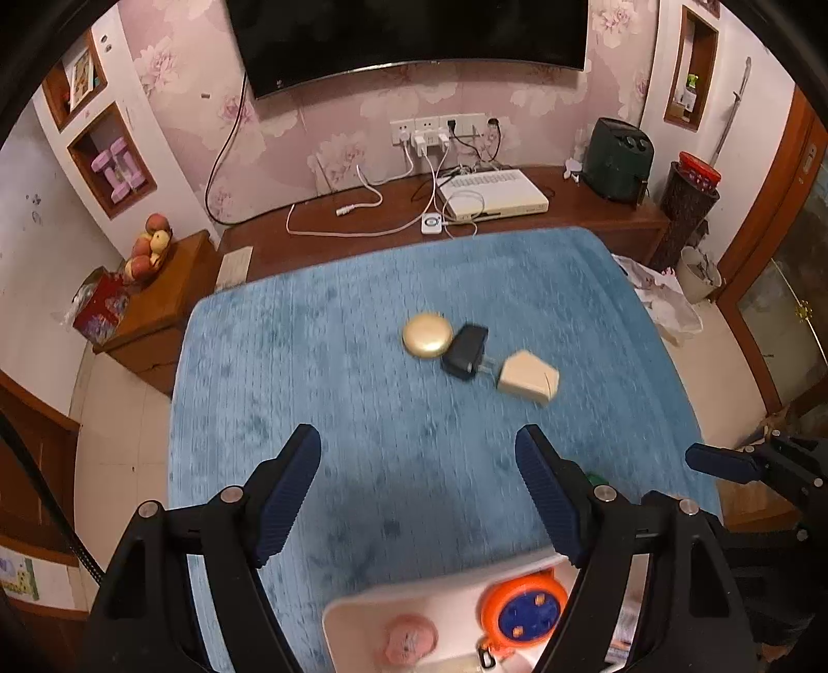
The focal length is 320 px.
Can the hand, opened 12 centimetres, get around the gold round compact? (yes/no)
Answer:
yes
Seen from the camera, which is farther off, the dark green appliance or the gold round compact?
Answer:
the dark green appliance
